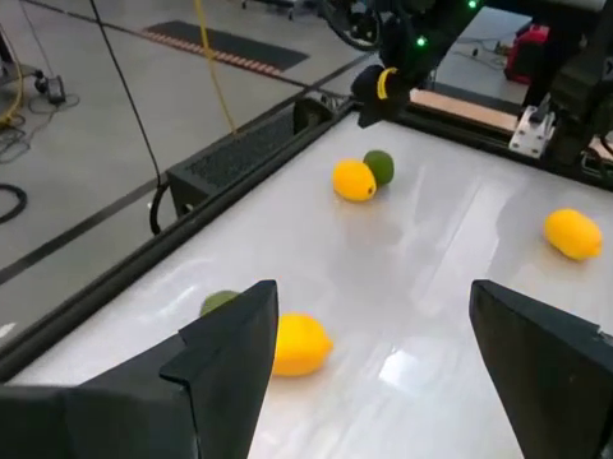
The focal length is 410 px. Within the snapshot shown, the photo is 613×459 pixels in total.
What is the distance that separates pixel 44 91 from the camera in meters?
2.540

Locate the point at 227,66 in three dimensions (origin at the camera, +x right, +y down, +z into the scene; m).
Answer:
(-0.548, -1.148, 2.967)

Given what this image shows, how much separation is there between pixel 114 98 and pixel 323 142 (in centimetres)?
234.9

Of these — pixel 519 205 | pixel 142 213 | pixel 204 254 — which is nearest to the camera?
pixel 204 254

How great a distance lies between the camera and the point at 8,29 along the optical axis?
3.265m

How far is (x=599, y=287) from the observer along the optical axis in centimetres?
44.6

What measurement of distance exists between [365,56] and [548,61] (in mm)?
2397

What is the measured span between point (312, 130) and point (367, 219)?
214mm

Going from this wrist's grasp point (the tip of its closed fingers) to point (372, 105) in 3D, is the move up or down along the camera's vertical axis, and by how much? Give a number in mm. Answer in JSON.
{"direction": "up", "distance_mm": 156}

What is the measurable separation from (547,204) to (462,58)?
3.177m

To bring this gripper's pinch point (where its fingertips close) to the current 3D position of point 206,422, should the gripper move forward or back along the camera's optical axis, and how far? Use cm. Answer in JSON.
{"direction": "back", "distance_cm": 4.3}

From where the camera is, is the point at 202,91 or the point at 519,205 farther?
the point at 202,91

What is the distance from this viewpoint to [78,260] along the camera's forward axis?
159.7cm

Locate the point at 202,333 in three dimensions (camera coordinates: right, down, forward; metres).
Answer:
(-0.019, 0.019, 0.076)

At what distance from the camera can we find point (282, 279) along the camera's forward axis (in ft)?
1.475

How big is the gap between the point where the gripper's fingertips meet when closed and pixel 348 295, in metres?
0.332

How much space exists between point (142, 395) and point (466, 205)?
0.559 m

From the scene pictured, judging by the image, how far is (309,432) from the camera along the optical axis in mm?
330

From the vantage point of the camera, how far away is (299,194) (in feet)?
1.848

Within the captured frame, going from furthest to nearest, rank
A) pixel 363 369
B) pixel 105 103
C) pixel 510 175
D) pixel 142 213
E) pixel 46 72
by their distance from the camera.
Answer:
pixel 46 72 → pixel 105 103 → pixel 142 213 → pixel 510 175 → pixel 363 369

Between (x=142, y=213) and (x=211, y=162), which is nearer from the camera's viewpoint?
(x=211, y=162)

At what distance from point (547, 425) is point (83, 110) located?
111.23 inches

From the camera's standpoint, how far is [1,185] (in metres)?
1.922

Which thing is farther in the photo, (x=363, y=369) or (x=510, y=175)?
(x=510, y=175)

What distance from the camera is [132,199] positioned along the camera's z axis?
1878 millimetres

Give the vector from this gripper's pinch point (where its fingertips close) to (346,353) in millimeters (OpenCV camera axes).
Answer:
(20, 96, 276)

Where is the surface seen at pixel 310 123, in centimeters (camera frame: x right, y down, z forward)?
(0.9, -18.0, 70.1)
